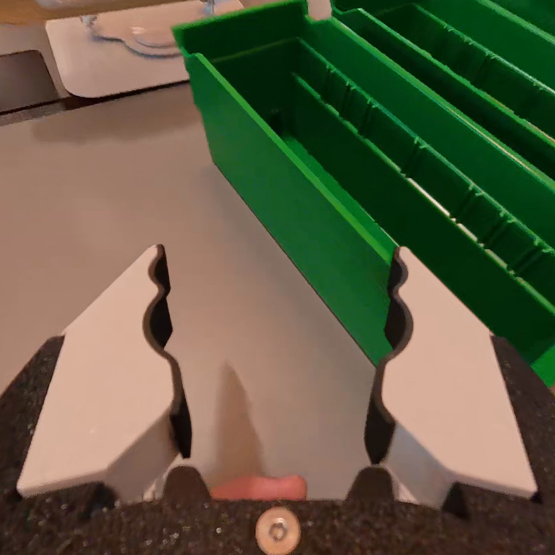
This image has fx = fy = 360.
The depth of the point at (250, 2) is 0.470 m.
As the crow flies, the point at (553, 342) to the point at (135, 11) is 0.518 m.
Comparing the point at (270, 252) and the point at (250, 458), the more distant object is the point at (270, 252).
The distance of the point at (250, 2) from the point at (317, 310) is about 0.438 m.
